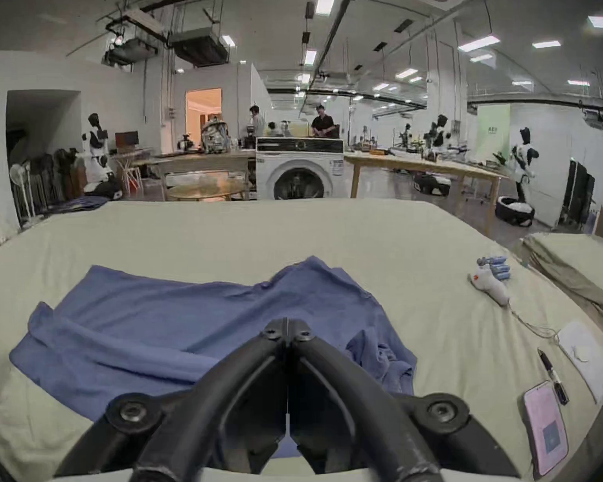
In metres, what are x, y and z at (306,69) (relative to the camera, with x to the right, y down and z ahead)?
(0.269, -6.027, 6.348)

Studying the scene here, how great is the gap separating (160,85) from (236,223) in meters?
6.299

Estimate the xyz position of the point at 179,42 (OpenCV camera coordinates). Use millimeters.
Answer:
(-2723, -4493, 3156)

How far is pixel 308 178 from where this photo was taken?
1501 millimetres

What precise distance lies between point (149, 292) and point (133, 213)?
0.644 m

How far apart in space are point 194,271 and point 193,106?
7.053 meters

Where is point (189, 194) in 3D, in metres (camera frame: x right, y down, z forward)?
(-0.887, -0.358, 1.591)

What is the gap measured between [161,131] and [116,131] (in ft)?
4.262

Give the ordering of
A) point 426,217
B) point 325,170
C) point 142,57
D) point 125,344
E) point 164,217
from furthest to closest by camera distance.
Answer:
1. point 142,57
2. point 325,170
3. point 426,217
4. point 164,217
5. point 125,344

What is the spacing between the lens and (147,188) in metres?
3.720

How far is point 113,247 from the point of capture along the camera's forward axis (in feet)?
1.677

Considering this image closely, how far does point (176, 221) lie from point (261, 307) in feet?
1.862

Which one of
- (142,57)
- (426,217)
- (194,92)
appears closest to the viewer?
(426,217)

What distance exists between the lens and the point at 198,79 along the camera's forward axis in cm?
478.9

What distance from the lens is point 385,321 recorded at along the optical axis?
344mm

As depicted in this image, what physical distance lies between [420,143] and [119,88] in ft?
28.051

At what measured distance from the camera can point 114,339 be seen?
0.843 ft

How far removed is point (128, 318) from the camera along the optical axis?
0.999 ft

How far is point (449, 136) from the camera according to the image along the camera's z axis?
325.7cm

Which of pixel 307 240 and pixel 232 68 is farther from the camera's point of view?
pixel 232 68

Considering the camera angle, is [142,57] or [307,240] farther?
[142,57]

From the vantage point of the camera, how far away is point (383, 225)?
0.761 m

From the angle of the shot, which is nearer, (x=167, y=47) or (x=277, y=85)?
(x=167, y=47)
